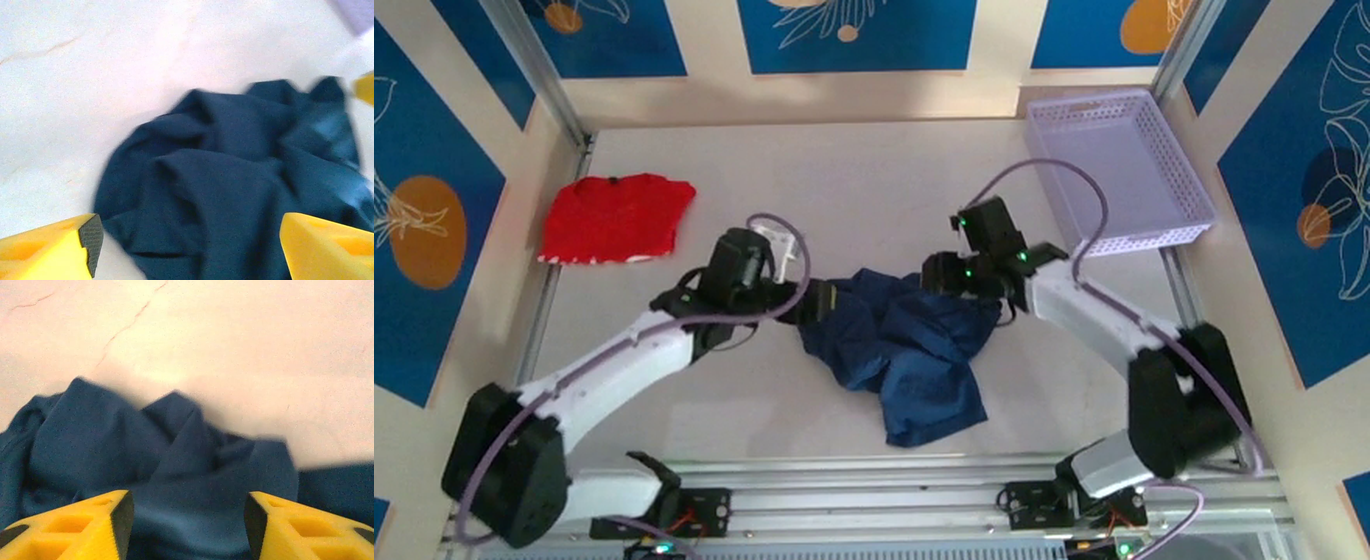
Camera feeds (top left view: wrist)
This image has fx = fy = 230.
Operator: In this image, which is closer: the point at (3, 59) or the shirt at (234, 192)?
Robot: shirt at (234, 192)
Operator: How far is the point at (149, 47) from me, looking through this camera? Report lengths in cm. Roughly is fine. Just the number.
Robot: 26
Operator: How far does the point at (169, 232) lie from the point of view of this shot? Report lengths in cm. Roughly is fine. Just the number.
Robot: 17
Operator: Please tell me the depth of the point at (185, 163) as seen from the camera. Report lengths in cm. Roughly is fine. Just the number.
Robot: 17
Operator: Depth estimate for the point at (269, 209), please. Report lengths in cm. Roughly is fine. Just the number.
Robot: 16
Operator: Looking at this photo, what's the depth of the point at (51, 68)? Report lengths in cm. Roughly is fine. Just the number.
Robot: 22
Operator: is the camera less than 80 centimetres away from the point at (365, 58)
Robot: yep
